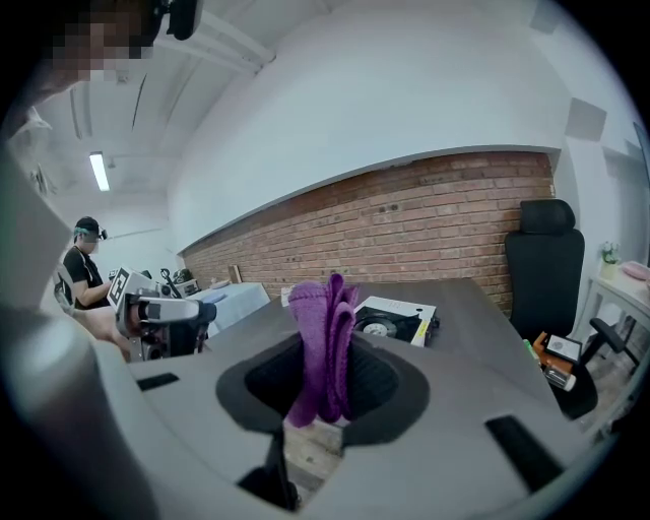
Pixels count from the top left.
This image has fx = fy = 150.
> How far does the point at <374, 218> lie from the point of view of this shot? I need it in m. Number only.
0.877
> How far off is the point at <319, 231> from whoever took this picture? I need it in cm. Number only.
107.6
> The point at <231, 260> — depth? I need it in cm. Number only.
177.3
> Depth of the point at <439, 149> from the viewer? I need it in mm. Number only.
517
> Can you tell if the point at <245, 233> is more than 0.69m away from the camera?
Yes
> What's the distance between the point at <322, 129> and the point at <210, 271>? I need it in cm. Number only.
257.7
